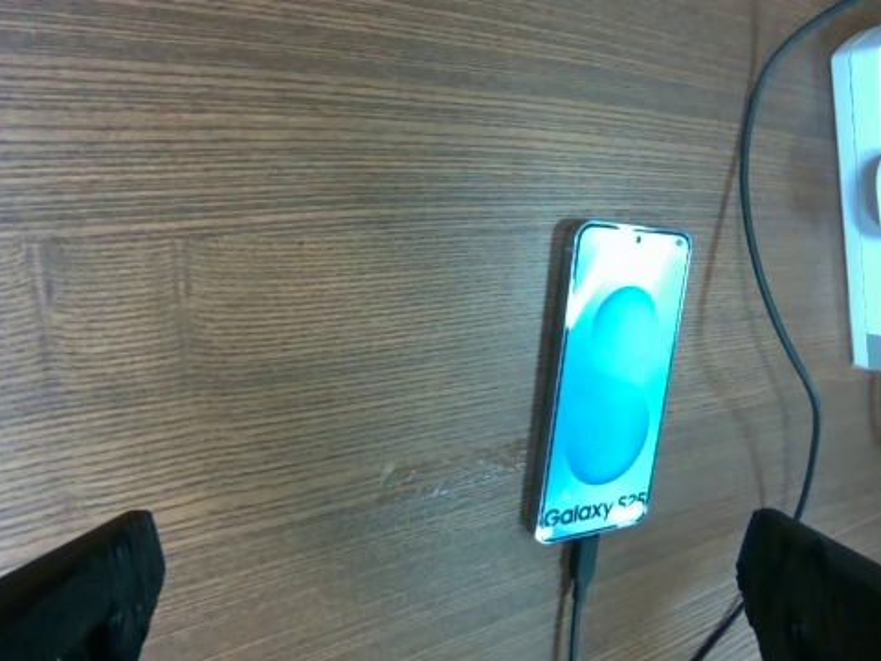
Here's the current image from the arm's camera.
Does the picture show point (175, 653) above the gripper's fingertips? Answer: No.
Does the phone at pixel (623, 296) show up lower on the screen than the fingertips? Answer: No.
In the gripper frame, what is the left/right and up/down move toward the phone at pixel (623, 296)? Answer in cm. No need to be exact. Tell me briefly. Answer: Shift 7 cm to the right and 3 cm down.
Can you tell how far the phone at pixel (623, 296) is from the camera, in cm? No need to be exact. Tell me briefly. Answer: I'd estimate 26 cm.
